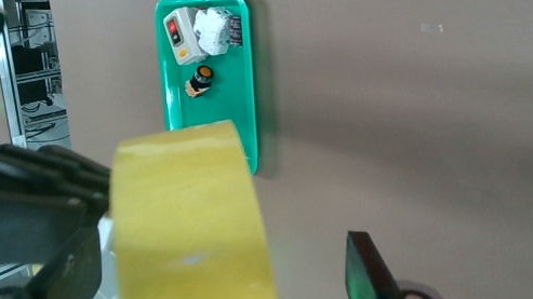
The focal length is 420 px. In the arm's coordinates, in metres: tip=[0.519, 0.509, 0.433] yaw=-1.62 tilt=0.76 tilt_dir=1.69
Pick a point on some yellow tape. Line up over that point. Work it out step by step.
Yellow tape: at (196, 284)
Going straight down, the gripper lands at: (228, 241)
Offset right in the picture ≈ 0.018 m (measured parallel to the ground, though from here the point appears left of the landing spot)
Offset up in the picture ≈ 0.009 m (measured parallel to the ground, though from here the point appears below the landing spot)
Picture right, in the arm's axes = (cos(yaw), sin(yaw)) = (cos(-1.62), sin(-1.62)) = (-0.049, -0.999)
Picture up, in the arm's axes = (-sin(yaw), cos(yaw)) = (0.999, -0.049)
Move = offset right * picture right + offset up * picture up = 0.018 * (-0.049, -0.999) + 0.009 * (0.999, -0.049) = (0.008, -0.018) m
New position = tip + move = (0.519, 0.509) + (0.008, -0.018) = (0.527, 0.491) m
Length of the move = sqrt(0.008^2 + (-0.018)^2) = 0.01970 m
Lined up before the move (within 0.02 m)? 0.01970 < 0.02, so yes
